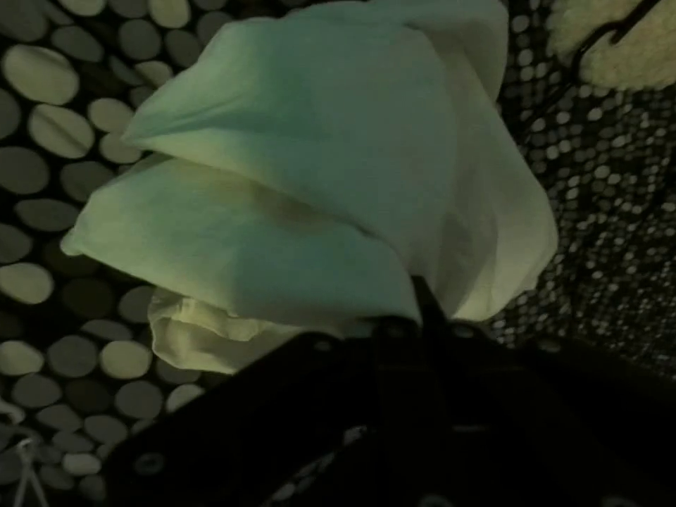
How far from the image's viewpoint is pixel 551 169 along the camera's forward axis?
0.513 meters

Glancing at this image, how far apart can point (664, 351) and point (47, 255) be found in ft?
2.422

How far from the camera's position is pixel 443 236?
170 mm

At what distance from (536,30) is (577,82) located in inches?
2.63

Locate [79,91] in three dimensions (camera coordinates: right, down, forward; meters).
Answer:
(-0.191, -0.120, 0.371)

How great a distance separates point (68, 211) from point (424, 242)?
1.159 feet

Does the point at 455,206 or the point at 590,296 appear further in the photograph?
the point at 590,296

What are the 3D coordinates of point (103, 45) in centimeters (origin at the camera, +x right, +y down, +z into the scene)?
(-17.0, -15.1, 36.4)

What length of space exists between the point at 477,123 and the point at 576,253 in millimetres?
451

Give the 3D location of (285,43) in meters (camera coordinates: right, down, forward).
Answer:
(-0.016, -0.063, 0.155)

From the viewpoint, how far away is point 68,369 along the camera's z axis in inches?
19.39

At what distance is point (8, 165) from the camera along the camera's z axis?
0.382m

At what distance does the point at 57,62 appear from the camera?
358 millimetres

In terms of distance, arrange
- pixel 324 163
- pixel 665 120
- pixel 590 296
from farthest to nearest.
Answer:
pixel 590 296 → pixel 665 120 → pixel 324 163

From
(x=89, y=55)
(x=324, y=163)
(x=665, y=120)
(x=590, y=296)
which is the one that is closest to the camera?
(x=324, y=163)

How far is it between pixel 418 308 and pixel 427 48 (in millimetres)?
83

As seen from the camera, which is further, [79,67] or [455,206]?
[79,67]

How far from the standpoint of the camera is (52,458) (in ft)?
1.796

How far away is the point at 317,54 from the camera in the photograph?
6.11 inches

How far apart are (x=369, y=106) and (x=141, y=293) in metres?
0.372

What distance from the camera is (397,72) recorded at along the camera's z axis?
6.35 inches

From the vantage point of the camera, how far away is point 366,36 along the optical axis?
0.159 m
